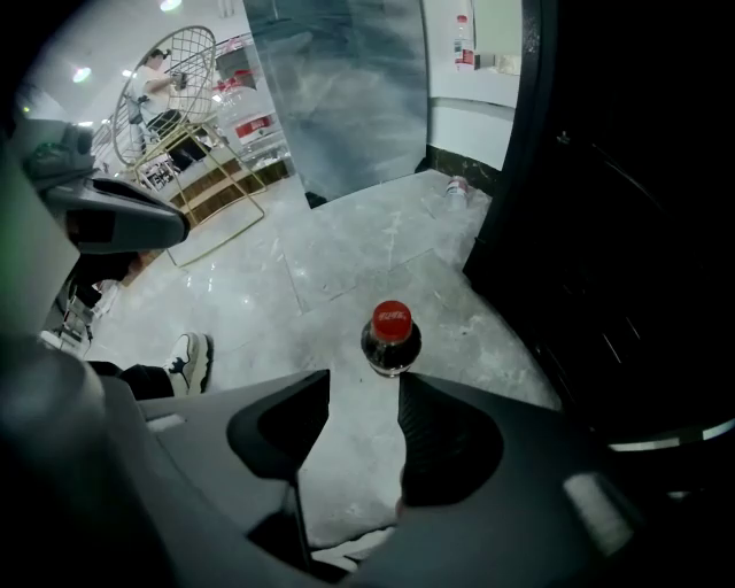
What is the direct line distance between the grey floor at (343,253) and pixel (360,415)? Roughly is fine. It comes to 33 cm.
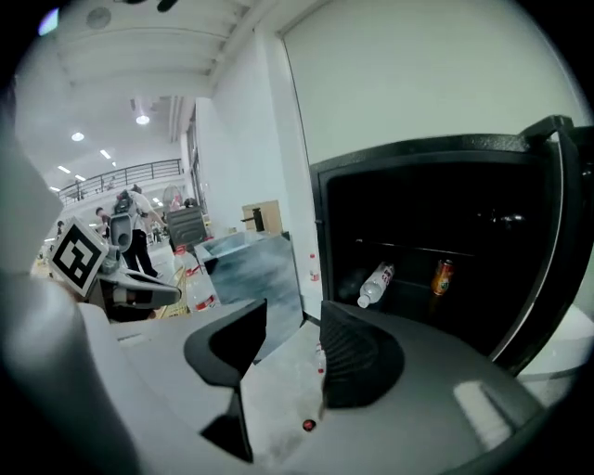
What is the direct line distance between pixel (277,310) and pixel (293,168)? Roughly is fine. It comes to 95 cm.
